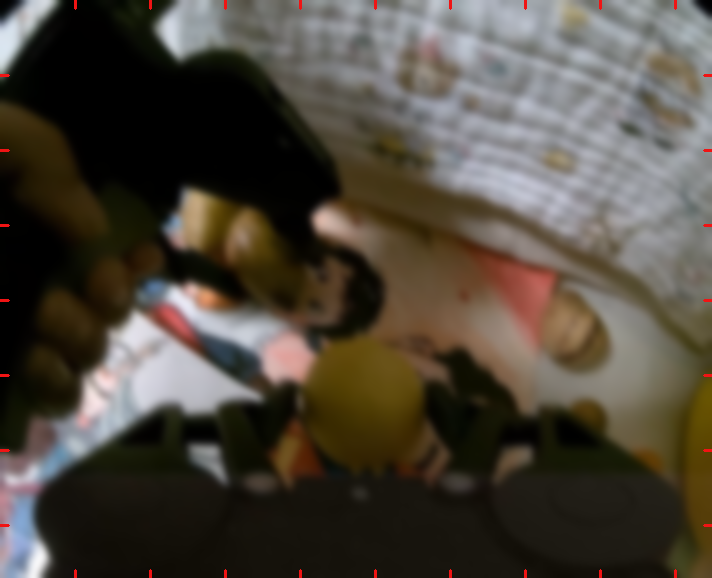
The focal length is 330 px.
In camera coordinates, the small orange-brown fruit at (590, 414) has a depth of 15 centimetres.
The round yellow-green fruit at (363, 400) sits 11 centimetres from the camera.
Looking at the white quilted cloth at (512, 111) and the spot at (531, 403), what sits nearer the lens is the white quilted cloth at (512, 111).
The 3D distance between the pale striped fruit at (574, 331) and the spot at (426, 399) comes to 11 centimetres.
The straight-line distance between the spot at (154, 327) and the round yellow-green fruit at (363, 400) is 15 centimetres.
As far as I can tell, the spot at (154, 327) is 18 centimetres from the camera.
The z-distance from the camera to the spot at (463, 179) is 17 centimetres.
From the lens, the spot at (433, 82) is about 13 centimetres away.
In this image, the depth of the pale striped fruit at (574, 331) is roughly 16 centimetres.
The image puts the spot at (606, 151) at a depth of 12 centimetres.
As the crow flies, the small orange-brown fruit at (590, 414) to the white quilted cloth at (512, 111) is 17 centimetres.
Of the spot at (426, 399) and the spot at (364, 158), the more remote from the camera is the spot at (364, 158).
